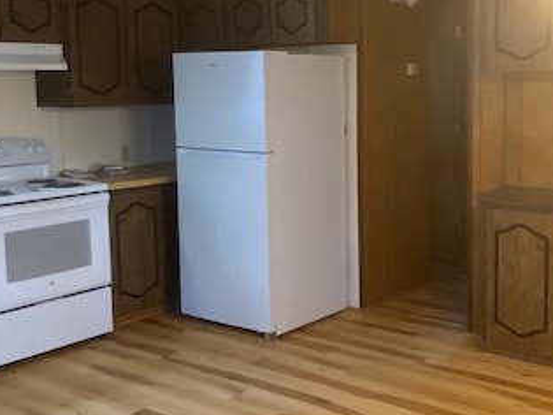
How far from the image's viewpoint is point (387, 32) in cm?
509

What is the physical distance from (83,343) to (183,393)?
1.03m

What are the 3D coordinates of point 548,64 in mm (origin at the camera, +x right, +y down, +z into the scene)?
(1357, -716, 3925)

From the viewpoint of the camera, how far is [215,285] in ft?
16.4

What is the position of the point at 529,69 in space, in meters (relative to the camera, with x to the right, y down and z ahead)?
(1.28, -0.70, 4.00)

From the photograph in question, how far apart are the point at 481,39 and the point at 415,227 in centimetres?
171

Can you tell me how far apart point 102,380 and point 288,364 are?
931 millimetres

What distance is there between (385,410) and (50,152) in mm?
2759

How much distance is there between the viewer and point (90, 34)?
16.5ft

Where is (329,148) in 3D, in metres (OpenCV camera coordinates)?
(0.32, -0.36, 4.96)

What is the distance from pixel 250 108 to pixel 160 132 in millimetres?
1491

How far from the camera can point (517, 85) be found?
4278mm

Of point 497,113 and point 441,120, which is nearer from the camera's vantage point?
point 497,113

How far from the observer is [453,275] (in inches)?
232

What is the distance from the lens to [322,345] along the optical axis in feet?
15.1

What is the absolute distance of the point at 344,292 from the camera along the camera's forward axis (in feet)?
17.1

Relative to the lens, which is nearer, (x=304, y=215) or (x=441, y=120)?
(x=304, y=215)

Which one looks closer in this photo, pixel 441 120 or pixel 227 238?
pixel 227 238

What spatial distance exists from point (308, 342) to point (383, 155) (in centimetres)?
131

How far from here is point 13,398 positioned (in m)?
4.09

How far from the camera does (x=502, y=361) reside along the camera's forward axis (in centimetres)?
416
